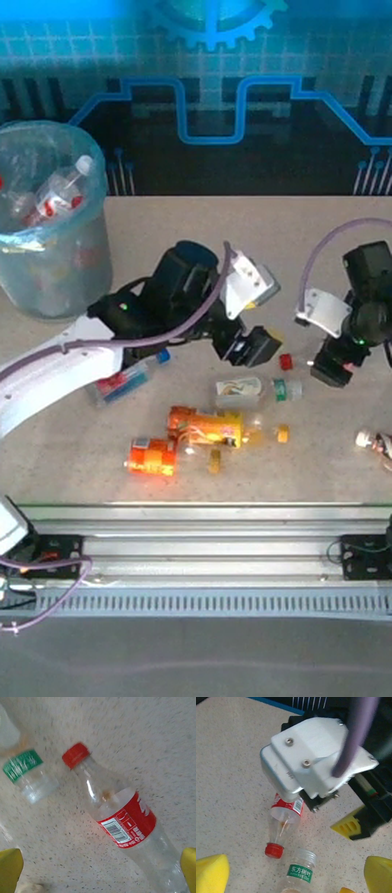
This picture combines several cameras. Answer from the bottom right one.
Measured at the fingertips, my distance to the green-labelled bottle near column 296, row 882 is 19 cm.
